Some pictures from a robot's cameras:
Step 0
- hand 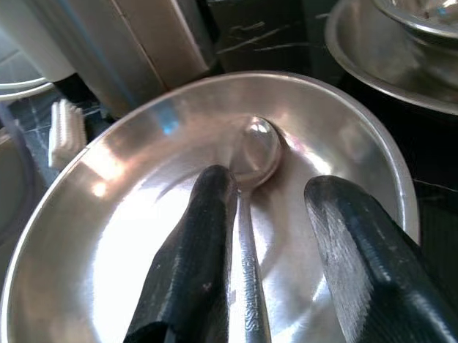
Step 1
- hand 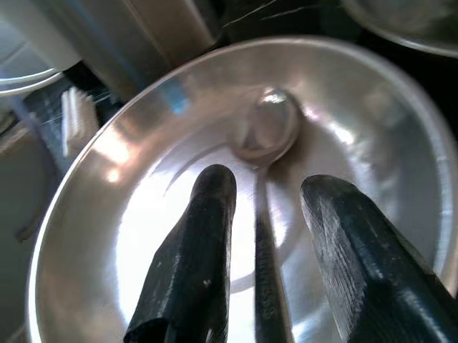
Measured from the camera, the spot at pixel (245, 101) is 176 millimeters away.
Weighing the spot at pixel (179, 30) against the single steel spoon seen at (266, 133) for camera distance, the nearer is the single steel spoon seen at (266, 133).
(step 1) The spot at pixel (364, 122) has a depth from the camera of 129 millimeters.
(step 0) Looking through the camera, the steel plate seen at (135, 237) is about 172 millimeters away.
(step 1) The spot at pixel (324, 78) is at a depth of 144 millimeters.
